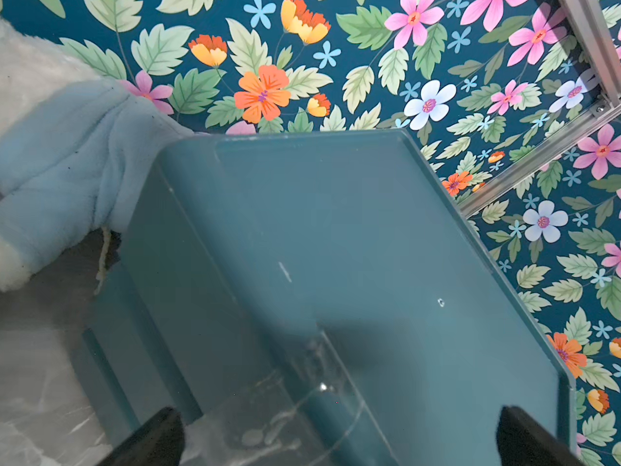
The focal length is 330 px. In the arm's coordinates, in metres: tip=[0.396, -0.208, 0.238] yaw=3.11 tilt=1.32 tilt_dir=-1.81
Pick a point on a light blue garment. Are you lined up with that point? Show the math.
Light blue garment: pixel (68, 164)
Going straight down, the gripper lands at: (347, 423)
Offset right in the image ≈ -0.137 m
Offset up in the image ≈ 0.164 m
Image right, in the arm's axes = (cos(yaw), sin(yaw)) = (cos(3.11), sin(3.11)) = (-1.000, 0.032)
Image up, in the arm's axes = (-sin(yaw), cos(yaw)) = (-0.032, -1.000)
Move = offset right × image right + offset up × image up = -0.137 × (-1.000, 0.032) + 0.164 × (-0.032, -1.000) = (0.132, -0.168) m
New position = tip + move = (0.396, -0.208) + (0.132, -0.168) = (0.528, -0.376) m
Length of the move = √(0.132² + (-0.168)²) = 0.214 m
Lined up (within 0.02 m)? 0.214 ≥ 0.02, so no
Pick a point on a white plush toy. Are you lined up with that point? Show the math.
White plush toy: pixel (7, 112)
Going straight down, the gripper lands at: (347, 423)
Offset right in the image ≈ -0.180 m
Offset up in the image ≈ 0.175 m
Image right, in the arm's axes = (cos(yaw), sin(yaw)) = (cos(3.11), sin(3.11)) = (-1.000, 0.032)
Image up, in the arm's axes = (-sin(yaw), cos(yaw)) = (-0.032, -1.000)
Move = offset right × image right + offset up × image up = -0.180 × (-1.000, 0.032) + 0.175 × (-0.032, -1.000) = (0.174, -0.181) m
New position = tip + move = (0.396, -0.208) + (0.174, -0.181) = (0.570, -0.389) m
Length of the move = √(0.174² + (-0.181)²) = 0.251 m
Lined up (within 0.02 m)? 0.251 ≥ 0.02, so no
